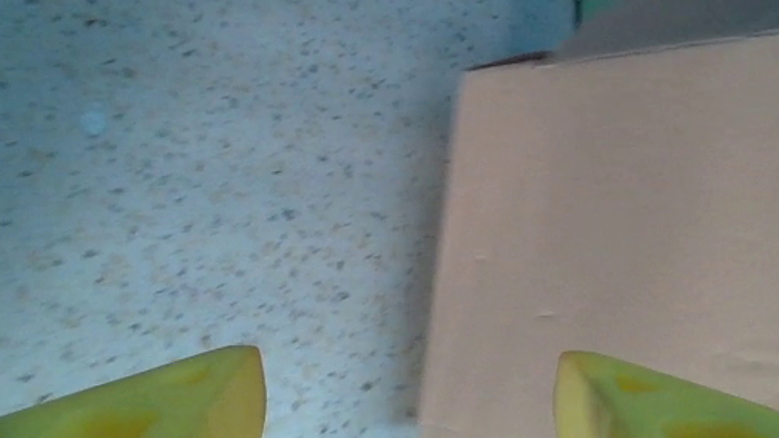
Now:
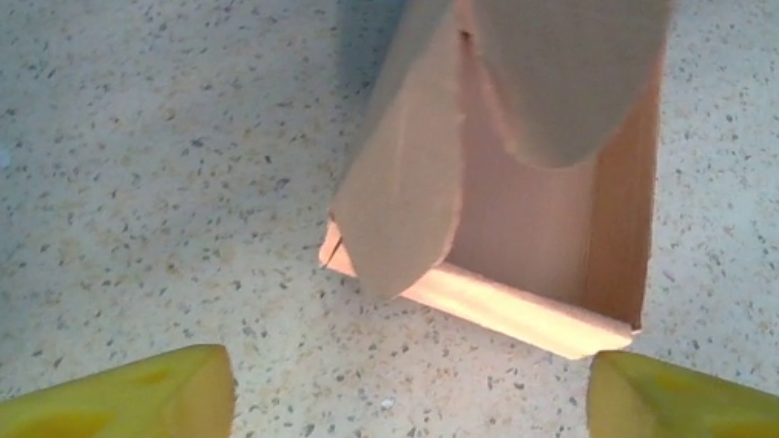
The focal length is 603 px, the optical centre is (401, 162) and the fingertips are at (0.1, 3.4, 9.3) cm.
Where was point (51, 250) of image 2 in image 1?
[96, 261]
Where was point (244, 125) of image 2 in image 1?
[336, 218]
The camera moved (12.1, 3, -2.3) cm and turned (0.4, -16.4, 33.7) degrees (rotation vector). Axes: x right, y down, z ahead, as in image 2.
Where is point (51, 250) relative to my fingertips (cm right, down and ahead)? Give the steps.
Match in image 1: (96, 261)
Lens distortion: small
With the camera's turn undone = (96, 261) rotated by (-0.4, 16.4, -33.7) degrees = (377, 351)
Shift in x = 377 - 51 = 326 px
Pixels from centre = 377 - 401 = -24 px
Depth = (focal length · move right - pixels from centre · move ahead) / shift = (603 · 12.1 - (-24) · (-2.3)) / 326 = (7296.3 - 55.2) / 326 = 7241.1 / 326 = 22.2 cm
Right of the camera = (x - centre x) · depth / focal length = (51 - 401) · 22.2 / 603 = -12.9 cm
Down from the camera = (y - centre y) · depth / focal length = (250 - 162) · 22.2 / 603 = 3.2 cm
From the fingertips = (right, down, depth) - fingertips = (-12.9, 3.2, 22.2) - (0.1, 3.4, 9.3) = (-13.0, -0.2, 12.9) cm
Between the fingers? no
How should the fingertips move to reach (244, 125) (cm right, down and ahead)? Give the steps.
Match in image 1: (336, 218)
Lens distortion: small
With the camera's turn undone = (336, 218) rotated by (-0.4, 16.4, -33.7) degrees = (545, 200)
Shift in x = 545 - 244 = 301 px
Pixels from centre = 545 - 401 = 144 px
Depth = (focal length · move right - pixels from centre · move ahead) / shift = (603 · 12.1 - 144 · (-2.3)) / 301 = (7296.3 - (-331.2)) / 301 = 7627.5 / 301 = 25.3 cm
Right of the camera = (x - centre x) · depth / focal length = (244 - 401) · 25.3 / 603 = -6.6 cm
Down from the camera = (y - centre y) · depth / focal length = (125 - 162) · 25.3 / 603 = -1.6 cm
From the fingertips = (right, down, depth) - fingertips = (-6.6, -1.6, 25.3) - (0.1, 3.4, 9.3) = (-6.7, -5.0, 16.0) cm
Between the fingers? no
